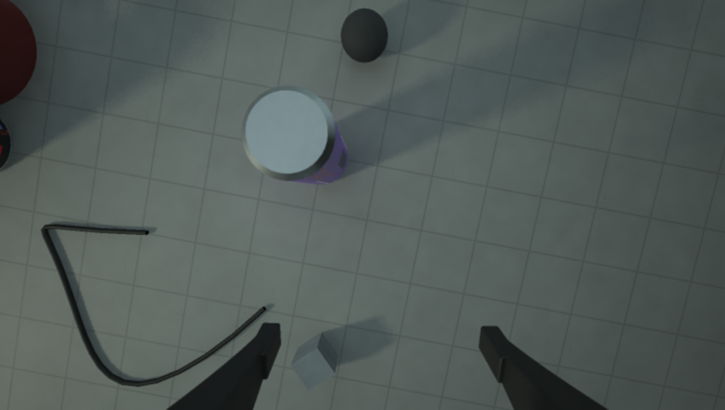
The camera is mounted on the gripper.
how far sideways is the ball at <364, 35> from the tool tip
[millimetres]
left 7
offset fingertips→the can at <293, 137>, gripper frame, all three axes
[millimetres]
left 46, up 95, forward 38
How far do you have to raise or lower the gripper, in its own frame, to point straight at the ball at <364, 35> (millimetres)?
up 179
my fingertips and the spot at pixel <88, 124>: how far apart (millimetres)? Leave out the unit.
351
How far left/right must the TCP travel to sit in line with the spot at pixel <63, 83> (millimetres)?
left 305
How big is the sideways gap from the hand to the spot at pixel <224, 306>, and which way (millimetres)?
left 151
